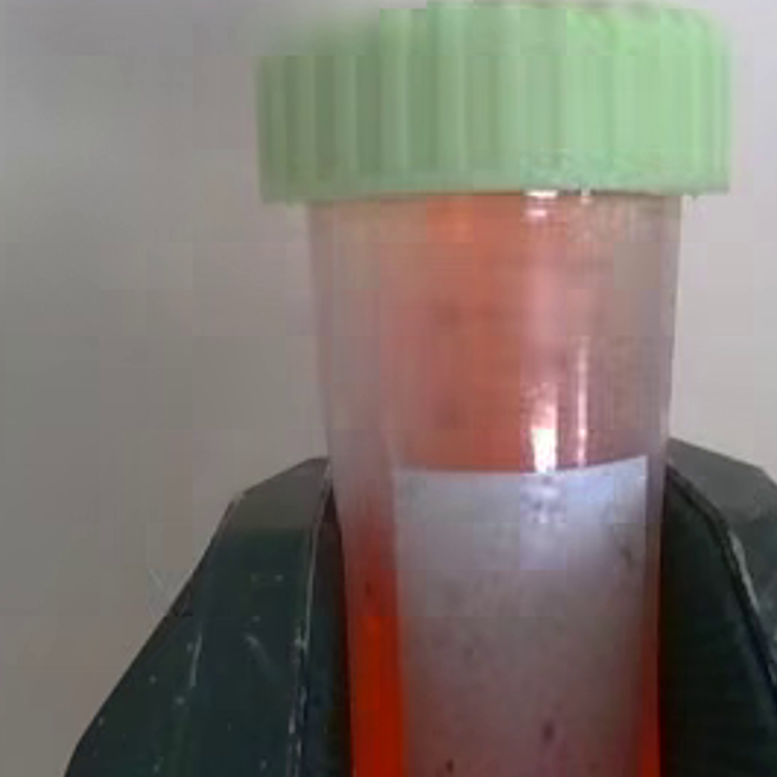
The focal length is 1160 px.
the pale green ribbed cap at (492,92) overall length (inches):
1.2
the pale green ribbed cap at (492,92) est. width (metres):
0.011
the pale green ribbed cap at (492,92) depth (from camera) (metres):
0.070
